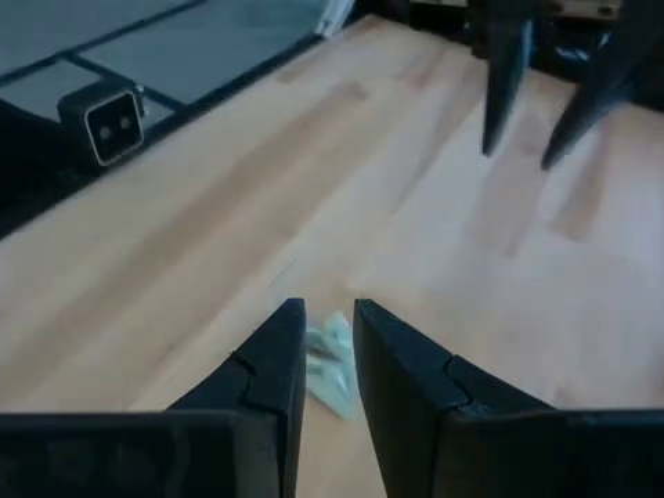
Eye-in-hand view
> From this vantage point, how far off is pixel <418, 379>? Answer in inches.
2.8 inches.
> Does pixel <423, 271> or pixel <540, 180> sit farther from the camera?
Pixel <540, 180>.
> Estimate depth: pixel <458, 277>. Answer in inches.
11.8 inches.
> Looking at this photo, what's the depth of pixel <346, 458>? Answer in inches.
8.3 inches.
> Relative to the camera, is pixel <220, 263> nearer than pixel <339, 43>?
Yes.
